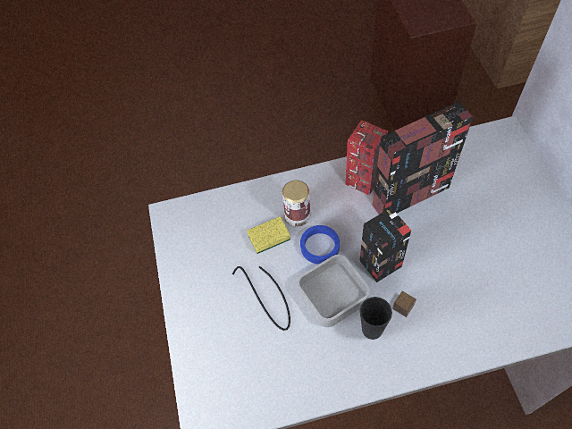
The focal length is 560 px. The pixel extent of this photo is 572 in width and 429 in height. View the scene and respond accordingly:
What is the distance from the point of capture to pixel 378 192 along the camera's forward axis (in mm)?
1378

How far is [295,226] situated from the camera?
1.44 meters

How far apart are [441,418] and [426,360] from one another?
36.31 inches

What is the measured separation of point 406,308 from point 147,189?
66.14 inches

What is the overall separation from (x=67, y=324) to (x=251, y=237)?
4.208ft

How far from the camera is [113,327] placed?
228.7cm

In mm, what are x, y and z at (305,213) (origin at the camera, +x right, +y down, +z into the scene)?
(48, -3, 1393)

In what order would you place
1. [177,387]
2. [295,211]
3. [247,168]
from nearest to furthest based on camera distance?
1. [177,387]
2. [295,211]
3. [247,168]

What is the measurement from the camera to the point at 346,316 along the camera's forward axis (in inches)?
51.22

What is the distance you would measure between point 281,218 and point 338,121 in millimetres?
1424

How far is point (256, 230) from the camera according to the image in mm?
1410

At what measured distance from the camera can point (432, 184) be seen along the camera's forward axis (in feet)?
4.61

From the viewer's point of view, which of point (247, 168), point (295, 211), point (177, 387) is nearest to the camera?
point (177, 387)

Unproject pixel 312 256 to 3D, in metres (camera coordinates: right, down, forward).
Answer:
(0.065, 0.102, 1.367)

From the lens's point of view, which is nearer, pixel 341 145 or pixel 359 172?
pixel 359 172

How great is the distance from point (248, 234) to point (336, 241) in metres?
0.23

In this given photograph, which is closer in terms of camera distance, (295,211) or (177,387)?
(177,387)

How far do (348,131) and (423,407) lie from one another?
1325mm

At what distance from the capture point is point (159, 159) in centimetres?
272.2

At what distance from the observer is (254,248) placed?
1.41 metres

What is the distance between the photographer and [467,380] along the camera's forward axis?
209.0 centimetres

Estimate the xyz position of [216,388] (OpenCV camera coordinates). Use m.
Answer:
(-0.154, 0.386, 1.240)
